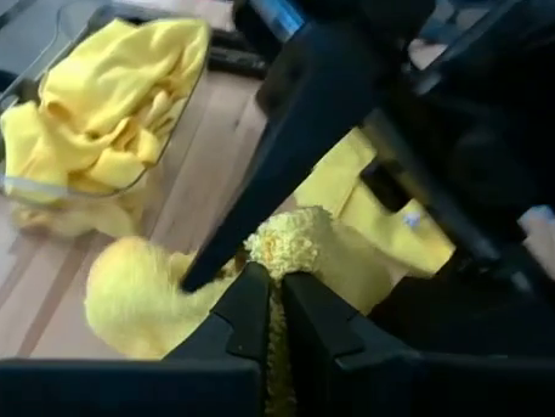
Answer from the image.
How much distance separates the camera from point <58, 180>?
Depth: 288 millimetres.

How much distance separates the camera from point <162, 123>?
Depth: 349 millimetres.

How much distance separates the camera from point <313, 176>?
Depth: 399 millimetres.

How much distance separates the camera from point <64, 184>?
Depth: 293 millimetres.

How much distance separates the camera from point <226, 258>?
Depth: 111 millimetres.

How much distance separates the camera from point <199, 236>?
Depth: 378 millimetres.

